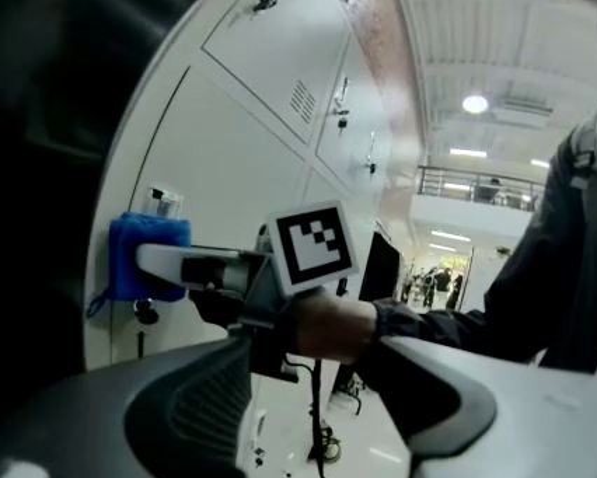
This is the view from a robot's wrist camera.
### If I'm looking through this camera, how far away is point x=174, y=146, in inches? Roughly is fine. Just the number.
8

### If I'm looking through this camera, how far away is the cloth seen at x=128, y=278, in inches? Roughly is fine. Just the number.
6

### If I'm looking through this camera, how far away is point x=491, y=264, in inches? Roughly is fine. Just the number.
119

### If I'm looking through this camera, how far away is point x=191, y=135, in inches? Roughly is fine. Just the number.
8

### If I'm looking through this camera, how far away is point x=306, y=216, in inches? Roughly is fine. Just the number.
6

